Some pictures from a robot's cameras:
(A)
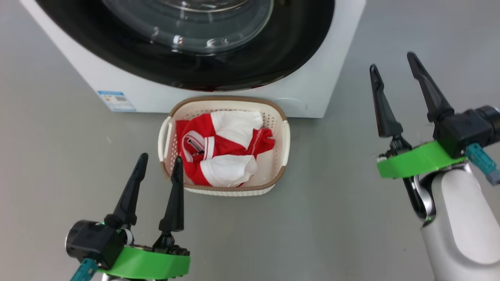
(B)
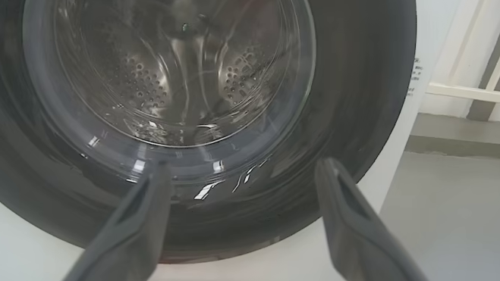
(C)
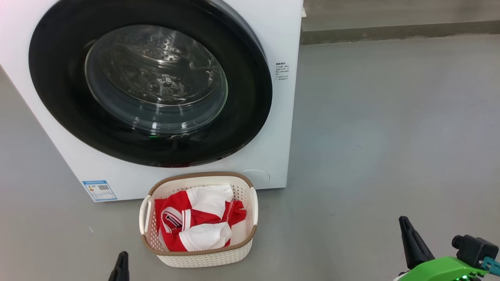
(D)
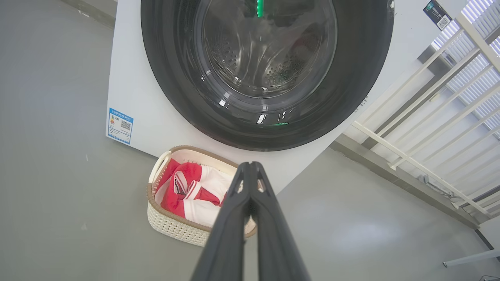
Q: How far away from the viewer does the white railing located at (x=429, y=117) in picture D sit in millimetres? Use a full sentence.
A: The camera sees the white railing located at (x=429, y=117) in picture D at a depth of 1518 mm.
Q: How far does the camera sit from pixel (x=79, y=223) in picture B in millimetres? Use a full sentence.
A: The depth at pixel (x=79, y=223) in picture B is 424 mm.
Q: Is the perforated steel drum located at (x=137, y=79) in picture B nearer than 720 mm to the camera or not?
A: Yes.
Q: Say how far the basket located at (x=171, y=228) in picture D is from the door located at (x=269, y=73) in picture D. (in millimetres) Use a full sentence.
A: The Euclidean distance from the basket located at (x=171, y=228) in picture D to the door located at (x=269, y=73) in picture D measures 442 mm.
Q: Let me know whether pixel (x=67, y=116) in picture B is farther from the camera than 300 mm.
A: Yes.
